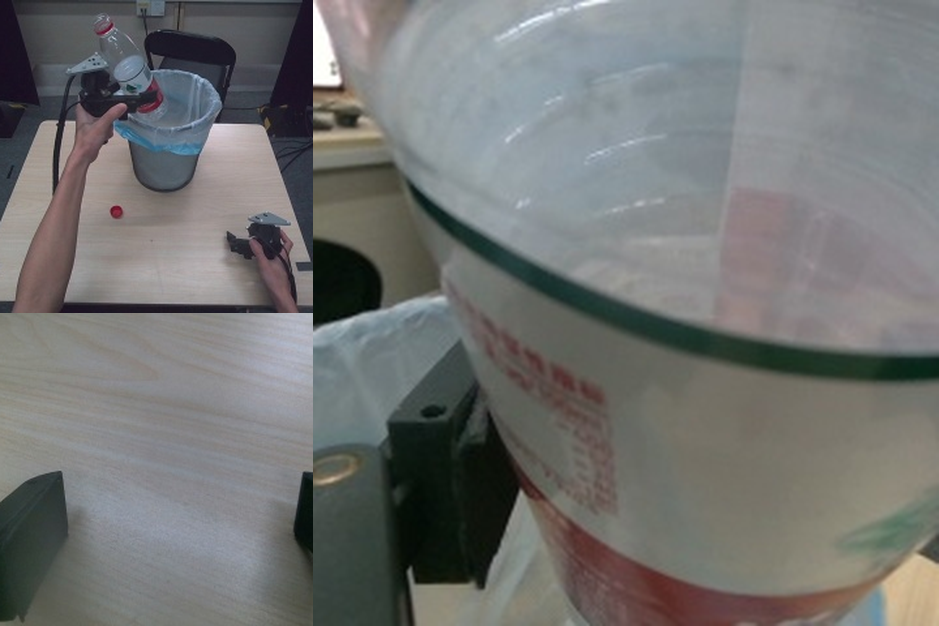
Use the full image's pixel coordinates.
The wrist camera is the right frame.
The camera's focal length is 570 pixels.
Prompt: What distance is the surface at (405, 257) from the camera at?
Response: 1726 millimetres

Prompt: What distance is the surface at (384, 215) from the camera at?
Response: 1617 millimetres

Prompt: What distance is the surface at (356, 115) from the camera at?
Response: 1643 millimetres

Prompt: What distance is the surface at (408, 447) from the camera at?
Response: 72 millimetres

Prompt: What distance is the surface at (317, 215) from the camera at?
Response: 1466 millimetres

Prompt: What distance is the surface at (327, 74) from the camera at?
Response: 1614 millimetres

